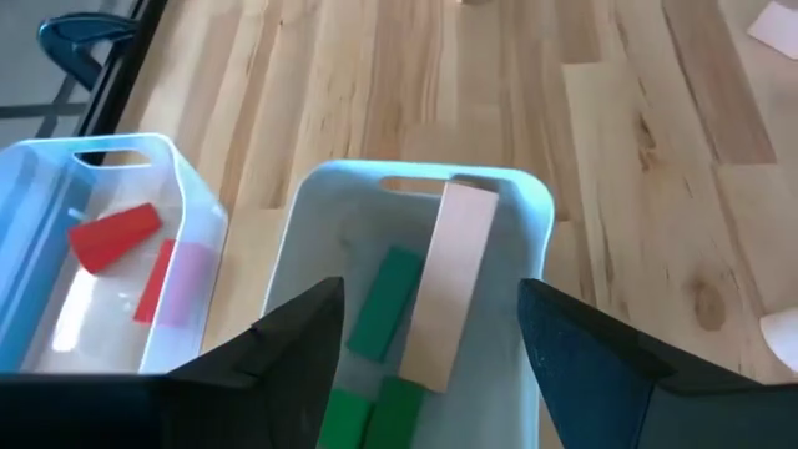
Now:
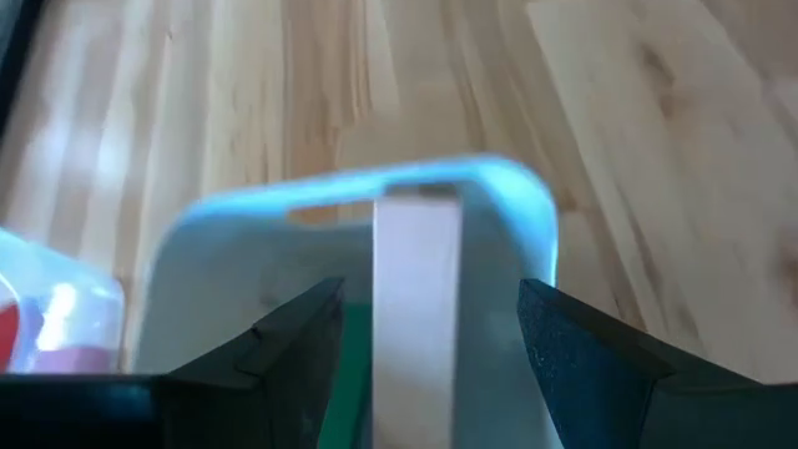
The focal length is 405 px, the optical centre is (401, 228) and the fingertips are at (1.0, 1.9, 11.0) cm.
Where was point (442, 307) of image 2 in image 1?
[471, 262]
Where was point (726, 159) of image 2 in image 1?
[676, 208]
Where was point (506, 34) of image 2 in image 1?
[545, 84]
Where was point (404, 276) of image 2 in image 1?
[452, 237]
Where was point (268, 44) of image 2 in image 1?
[361, 51]
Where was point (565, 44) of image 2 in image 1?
[586, 100]
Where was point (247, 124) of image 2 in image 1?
[337, 110]
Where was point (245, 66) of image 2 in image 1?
[340, 65]
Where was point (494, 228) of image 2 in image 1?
[512, 220]
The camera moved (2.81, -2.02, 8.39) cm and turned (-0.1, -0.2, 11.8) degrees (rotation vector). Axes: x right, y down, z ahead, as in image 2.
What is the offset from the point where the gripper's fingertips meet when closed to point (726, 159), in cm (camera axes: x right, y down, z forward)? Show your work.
Same point in image 1: (676, 208)
Lens distortion: small
Without the rotation = (676, 208) rotated by (0.1, 0.2, -11.8) degrees = (668, 151)
Disparity in x = 668 - 726 = -58 px
Pixels from centre = 668 - 401 = 267 px
Depth = (focal length × move right - pixels from centre × move ahead) / disparity = (405 × 2.81 - 267 × 8.39) / (-58) = (1138.05 - 2240.13) / (-58) = -1102.08 / (-58) = 19.0 cm
Right of the camera ≈ 15.4 cm
Down from the camera ≈ -3.3 cm
Offset = (right, down, depth) - fingertips = (15.4, -3.3, 19.0) - (1.0, 1.9, 11.0) = (14.4, -5.2, 8.0) cm
Between the fingers? no
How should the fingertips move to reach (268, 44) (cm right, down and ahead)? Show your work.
Same point in image 1: (361, 51)
Lens distortion: small
Without the rotation = (361, 51) rotated by (0.1, 0.2, -11.8) degrees = (327, 62)
Disparity in x = 327 - 268 = 59 px
Pixels from centre = 327 - 401 = -74 px
Depth = (focal length × move right - pixels from centre × move ahead) / disparity = (405 × 2.81 - (-74) × 8.39) / 59 = (1138.05 - (-620.86)) / 59 = 1758.91 / 59 = 29.8 cm
Right of the camera = (x - centre x) × depth / focal length = (268 - 401) × 29.8 / 405 = -9.8 cm
Down from the camera = (y - centre y) × depth / focal length = (44 - 228) × 29.8 / 405 = -13.5 cm
Offset = (right, down, depth) - fingertips = (-9.8, -13.5, 29.8) - (1.0, 1.9, 11.0) = (-10.8, -15.4, 18.8) cm
Between the fingers? no
